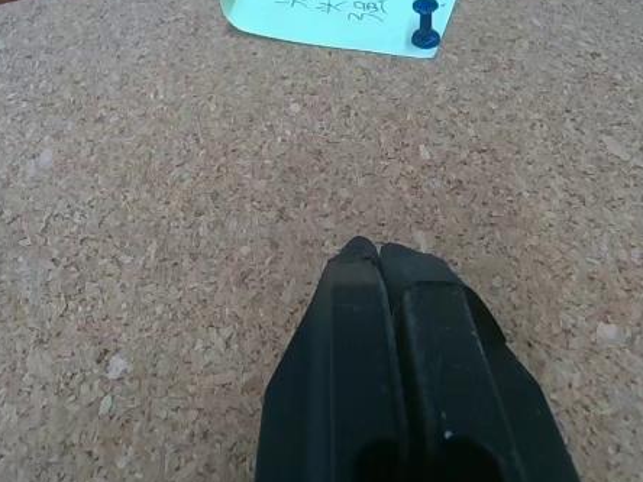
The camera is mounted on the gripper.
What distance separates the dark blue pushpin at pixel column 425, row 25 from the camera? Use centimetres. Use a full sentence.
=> The distance from the camera to the dark blue pushpin at pixel column 425, row 25 is 15.4 cm.
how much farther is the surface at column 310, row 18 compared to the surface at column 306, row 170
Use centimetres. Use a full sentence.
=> The distance from the camera to the surface at column 310, row 18 exceeds that to the surface at column 306, row 170 by 4.1 cm.
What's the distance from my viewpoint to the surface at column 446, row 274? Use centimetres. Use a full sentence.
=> From where the picture was taken, the surface at column 446, row 274 is about 8.4 cm away.
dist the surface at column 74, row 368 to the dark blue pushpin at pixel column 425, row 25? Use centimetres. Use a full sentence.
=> The real-world distance between the surface at column 74, row 368 and the dark blue pushpin at pixel column 425, row 25 is approximately 12.1 cm.
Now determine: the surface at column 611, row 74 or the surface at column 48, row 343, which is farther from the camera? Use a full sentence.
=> Of the surface at column 611, row 74 and the surface at column 48, row 343, the one farther from the camera is the surface at column 611, row 74.
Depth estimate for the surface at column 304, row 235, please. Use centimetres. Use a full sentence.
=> Seen from the camera, the surface at column 304, row 235 lies at a depth of 12.0 cm.
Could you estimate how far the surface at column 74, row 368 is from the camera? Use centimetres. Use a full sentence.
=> The surface at column 74, row 368 appears at a camera distance of 10.7 cm.
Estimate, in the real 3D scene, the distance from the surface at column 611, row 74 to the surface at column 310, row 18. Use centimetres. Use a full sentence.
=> Measured point to point, the surface at column 611, row 74 and the surface at column 310, row 18 are 8.7 cm apart.
